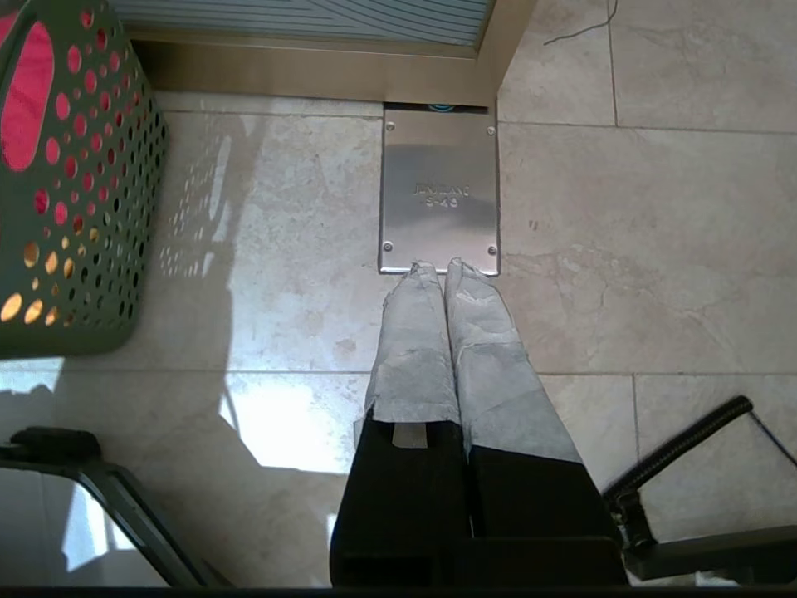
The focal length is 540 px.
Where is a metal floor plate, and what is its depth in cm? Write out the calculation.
Location: (438, 165)
Edge pixels: (380, 188), (499, 190)
Apparent size = √((499 − 380)² + (190 − 188)²) = 119 px
Actual size ≈ 15.9 cm
Distance = focal length × actual size / apparent size = 540 × 15.9 / 119 = 72.2 cm
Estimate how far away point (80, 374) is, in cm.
65.4
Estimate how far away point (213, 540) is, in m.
0.635
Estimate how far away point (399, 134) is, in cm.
72.1
